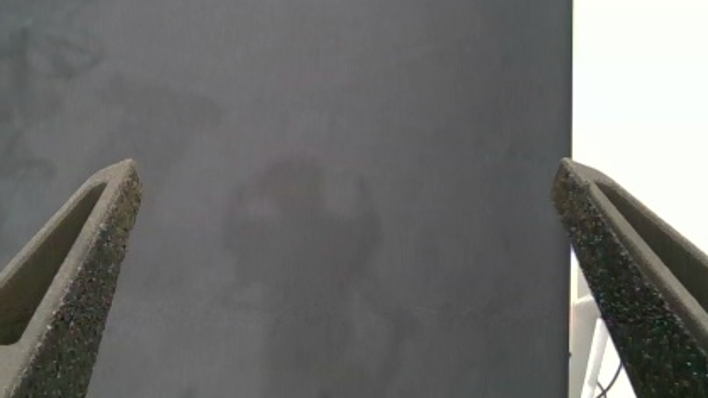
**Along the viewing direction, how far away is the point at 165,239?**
Around 0.437m

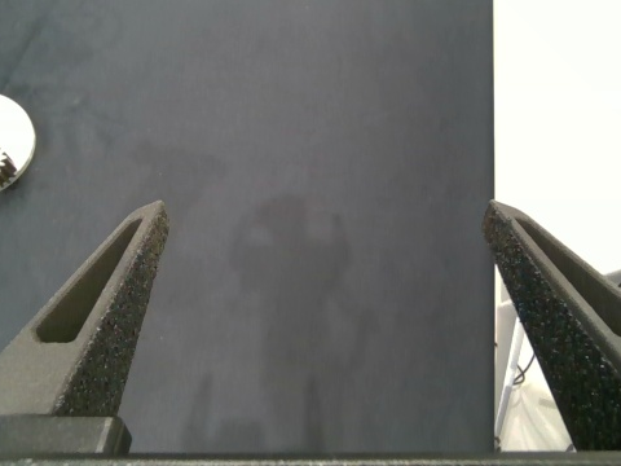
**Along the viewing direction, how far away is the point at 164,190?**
Around 0.470m

